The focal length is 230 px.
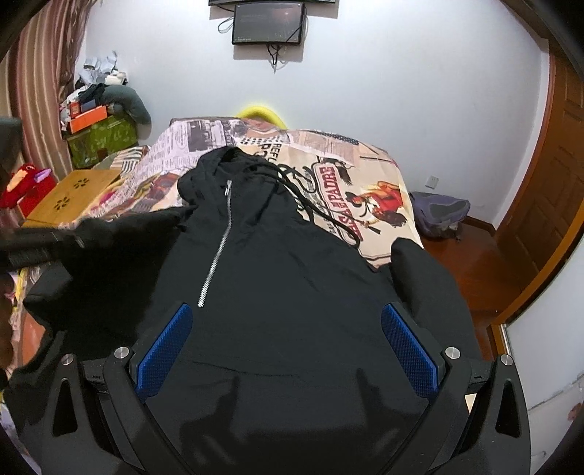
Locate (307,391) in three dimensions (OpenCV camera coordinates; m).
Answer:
(0.021, 0.136, 0.170)

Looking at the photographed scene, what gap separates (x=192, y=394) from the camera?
0.159 m

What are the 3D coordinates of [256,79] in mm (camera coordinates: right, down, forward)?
(-172, -971, 1092)

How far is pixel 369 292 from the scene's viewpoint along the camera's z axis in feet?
0.906

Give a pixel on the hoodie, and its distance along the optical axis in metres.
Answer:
(285,277), 0.283 metres

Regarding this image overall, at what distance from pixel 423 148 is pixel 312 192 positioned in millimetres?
1205

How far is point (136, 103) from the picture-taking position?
3.580 feet

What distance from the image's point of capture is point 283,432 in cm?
13.8

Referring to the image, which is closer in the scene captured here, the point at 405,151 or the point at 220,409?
the point at 220,409

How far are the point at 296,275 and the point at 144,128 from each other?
5.893 ft

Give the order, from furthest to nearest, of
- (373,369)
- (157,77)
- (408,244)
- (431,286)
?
(157,77) → (408,244) → (431,286) → (373,369)

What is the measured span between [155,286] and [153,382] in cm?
21.5

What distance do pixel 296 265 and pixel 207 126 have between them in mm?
546

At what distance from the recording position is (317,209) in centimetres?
41.5

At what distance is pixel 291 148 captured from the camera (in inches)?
22.39

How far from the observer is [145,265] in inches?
10.28

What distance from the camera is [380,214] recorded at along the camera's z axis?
1.565 ft

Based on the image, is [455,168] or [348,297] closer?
[348,297]
